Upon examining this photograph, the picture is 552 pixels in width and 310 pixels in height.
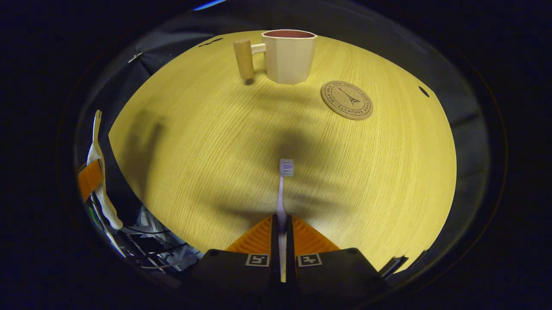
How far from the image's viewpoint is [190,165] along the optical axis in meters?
0.162

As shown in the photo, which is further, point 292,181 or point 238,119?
point 238,119

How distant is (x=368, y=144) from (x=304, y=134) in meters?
0.090

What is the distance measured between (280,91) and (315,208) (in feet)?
0.617

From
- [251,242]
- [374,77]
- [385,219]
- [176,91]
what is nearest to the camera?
[251,242]

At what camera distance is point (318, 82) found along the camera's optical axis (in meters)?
0.191

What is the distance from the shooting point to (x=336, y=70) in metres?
0.201

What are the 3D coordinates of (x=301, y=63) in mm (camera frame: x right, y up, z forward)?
(34, 152, 149)

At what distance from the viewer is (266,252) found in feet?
0.248

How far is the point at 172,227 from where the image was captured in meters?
0.138

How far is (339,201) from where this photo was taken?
14.0 cm

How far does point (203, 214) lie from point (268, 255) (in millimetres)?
117

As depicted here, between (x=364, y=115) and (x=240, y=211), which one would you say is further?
(x=364, y=115)

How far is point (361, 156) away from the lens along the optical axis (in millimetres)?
152

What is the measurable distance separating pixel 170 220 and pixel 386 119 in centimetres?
38.0

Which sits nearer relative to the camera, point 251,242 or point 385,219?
point 251,242

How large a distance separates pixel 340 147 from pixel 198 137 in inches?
7.52

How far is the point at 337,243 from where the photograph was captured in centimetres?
12.4

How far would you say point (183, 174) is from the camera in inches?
6.30

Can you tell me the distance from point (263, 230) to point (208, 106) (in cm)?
21.1

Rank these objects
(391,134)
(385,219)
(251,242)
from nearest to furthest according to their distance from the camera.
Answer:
(251,242)
(385,219)
(391,134)

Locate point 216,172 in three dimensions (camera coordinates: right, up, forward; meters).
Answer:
(-0.073, -0.019, 0.157)

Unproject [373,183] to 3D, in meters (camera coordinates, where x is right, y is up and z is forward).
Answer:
(0.119, -0.035, 0.141)
